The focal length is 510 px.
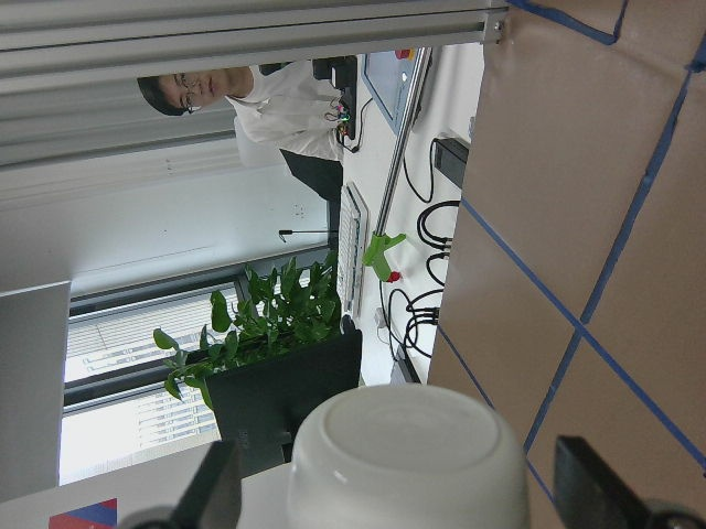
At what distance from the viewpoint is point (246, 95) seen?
153.6 cm

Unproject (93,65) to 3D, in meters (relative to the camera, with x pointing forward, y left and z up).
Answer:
(0.397, 0.204, 0.155)

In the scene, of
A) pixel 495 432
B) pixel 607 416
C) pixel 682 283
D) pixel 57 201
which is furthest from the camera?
pixel 57 201

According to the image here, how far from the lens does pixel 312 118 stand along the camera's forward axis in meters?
1.576

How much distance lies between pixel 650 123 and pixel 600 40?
81mm

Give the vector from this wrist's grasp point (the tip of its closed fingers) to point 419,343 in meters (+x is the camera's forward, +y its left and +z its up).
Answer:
(0.905, -0.122, -0.106)

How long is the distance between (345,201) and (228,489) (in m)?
1.226

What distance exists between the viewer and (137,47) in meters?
0.399

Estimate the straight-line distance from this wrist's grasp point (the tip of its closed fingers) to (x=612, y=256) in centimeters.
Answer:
35.7

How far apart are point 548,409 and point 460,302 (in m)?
0.197

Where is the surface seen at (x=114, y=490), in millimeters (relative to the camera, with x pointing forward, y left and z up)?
(2436, 1149, -1081)

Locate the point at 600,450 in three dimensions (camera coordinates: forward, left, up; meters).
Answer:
(0.510, -0.244, -0.185)

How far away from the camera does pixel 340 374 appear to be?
109.2 centimetres

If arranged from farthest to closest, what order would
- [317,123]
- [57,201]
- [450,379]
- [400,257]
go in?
[57,201] → [317,123] → [400,257] → [450,379]

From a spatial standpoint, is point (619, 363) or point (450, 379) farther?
point (450, 379)

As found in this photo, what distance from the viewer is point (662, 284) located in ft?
1.307

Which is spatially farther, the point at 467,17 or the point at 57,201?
the point at 57,201

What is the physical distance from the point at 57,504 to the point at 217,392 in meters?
2.004

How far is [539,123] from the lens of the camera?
0.492 m

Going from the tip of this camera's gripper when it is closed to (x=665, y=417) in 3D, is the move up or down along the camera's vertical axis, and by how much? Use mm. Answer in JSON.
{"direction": "down", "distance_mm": 69}

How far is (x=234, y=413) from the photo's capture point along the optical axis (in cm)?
105.0

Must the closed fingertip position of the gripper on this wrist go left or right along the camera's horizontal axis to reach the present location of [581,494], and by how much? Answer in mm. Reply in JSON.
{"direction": "right", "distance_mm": 44}

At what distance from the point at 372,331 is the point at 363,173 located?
1.493ft

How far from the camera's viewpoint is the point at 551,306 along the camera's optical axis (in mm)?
537

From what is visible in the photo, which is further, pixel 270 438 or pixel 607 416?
pixel 270 438

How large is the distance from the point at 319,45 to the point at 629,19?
0.801 feet

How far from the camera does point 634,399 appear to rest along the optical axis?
45.1cm
